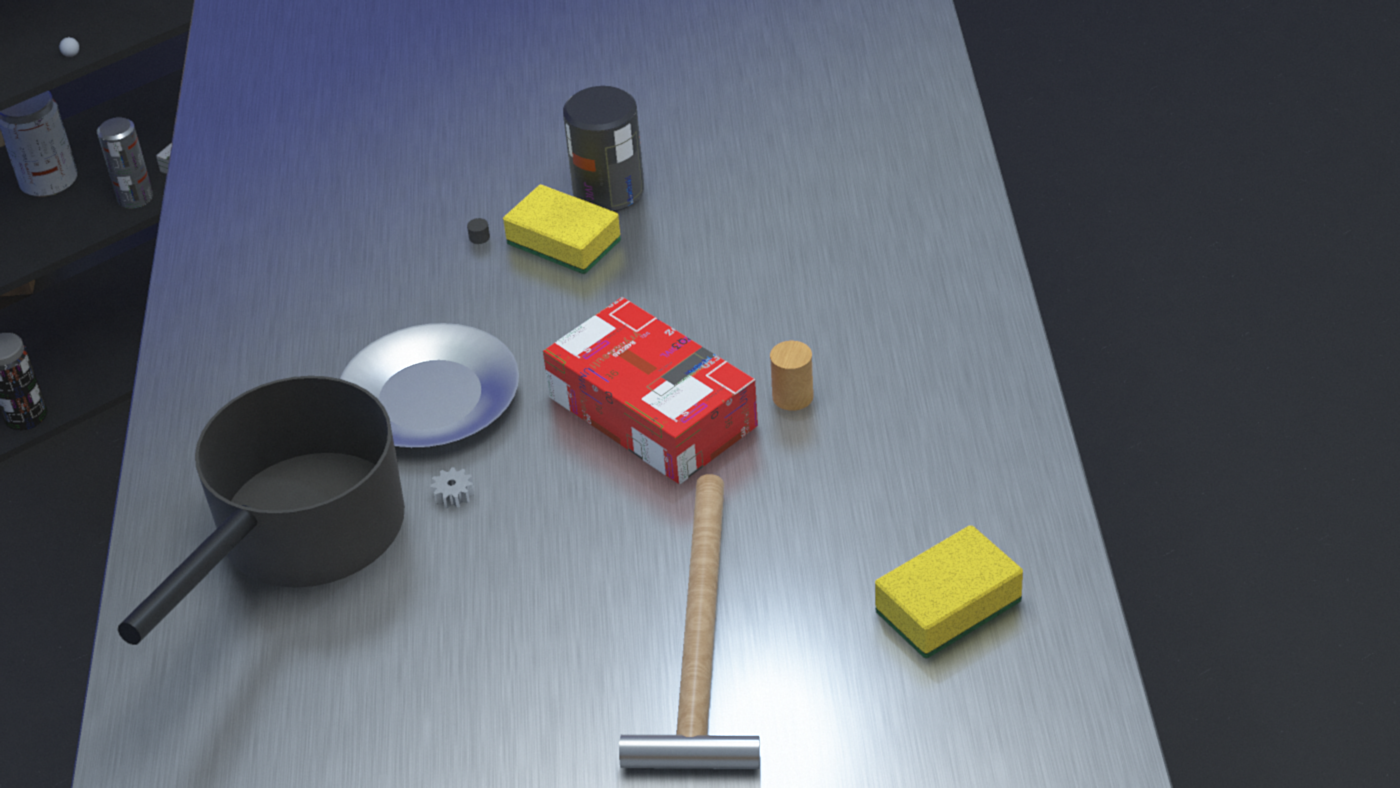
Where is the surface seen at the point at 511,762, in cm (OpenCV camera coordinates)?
(-15.0, 29.4, 184.5)

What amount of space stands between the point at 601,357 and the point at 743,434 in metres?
0.15

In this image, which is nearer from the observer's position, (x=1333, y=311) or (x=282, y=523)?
(x=282, y=523)

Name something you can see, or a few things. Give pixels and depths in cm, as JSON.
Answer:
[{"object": "pot", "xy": [289, 469], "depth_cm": 210.1}, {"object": "hammer", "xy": [696, 663], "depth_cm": 187.6}]

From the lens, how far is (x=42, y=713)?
122.72 inches

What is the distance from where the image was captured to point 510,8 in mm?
2639

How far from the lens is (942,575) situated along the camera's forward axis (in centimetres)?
191.1

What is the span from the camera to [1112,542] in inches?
127.08

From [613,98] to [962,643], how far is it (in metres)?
0.71

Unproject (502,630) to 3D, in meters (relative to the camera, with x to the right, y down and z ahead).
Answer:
(-0.167, 0.199, 1.948)

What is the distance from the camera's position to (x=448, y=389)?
7.110 feet

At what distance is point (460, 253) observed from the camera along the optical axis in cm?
232.0

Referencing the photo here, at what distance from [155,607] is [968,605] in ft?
2.14

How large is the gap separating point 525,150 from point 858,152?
35.1 centimetres

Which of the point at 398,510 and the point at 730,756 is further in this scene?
the point at 398,510

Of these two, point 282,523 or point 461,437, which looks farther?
point 461,437

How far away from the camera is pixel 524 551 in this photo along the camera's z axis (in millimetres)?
2014

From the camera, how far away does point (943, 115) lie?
2.44 m
